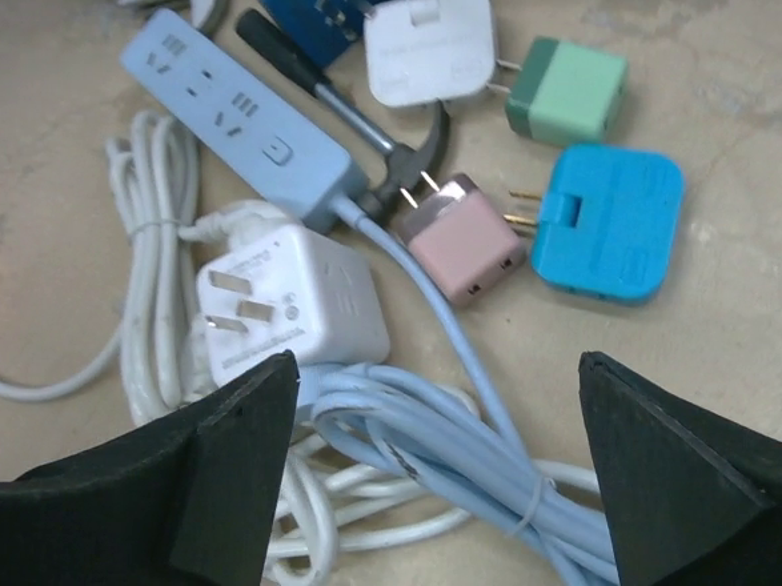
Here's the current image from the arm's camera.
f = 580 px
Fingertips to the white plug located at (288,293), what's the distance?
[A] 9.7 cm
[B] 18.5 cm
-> [A] 9.7 cm
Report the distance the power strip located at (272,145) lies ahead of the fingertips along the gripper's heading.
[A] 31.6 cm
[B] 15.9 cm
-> [B] 15.9 cm
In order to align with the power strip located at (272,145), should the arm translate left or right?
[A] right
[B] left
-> [B] left
